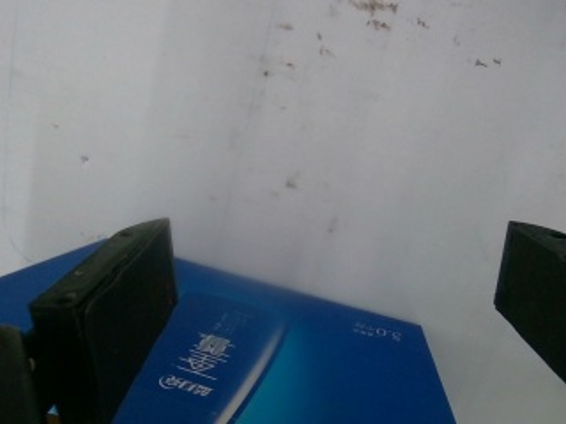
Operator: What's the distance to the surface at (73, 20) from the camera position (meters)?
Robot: 0.272
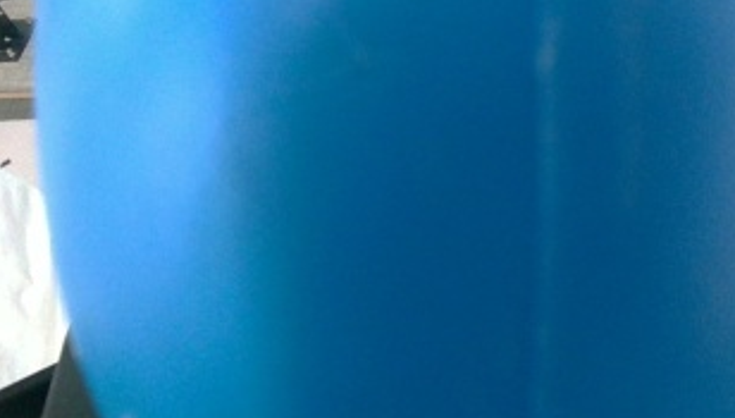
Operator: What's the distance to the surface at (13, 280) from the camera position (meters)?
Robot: 0.349
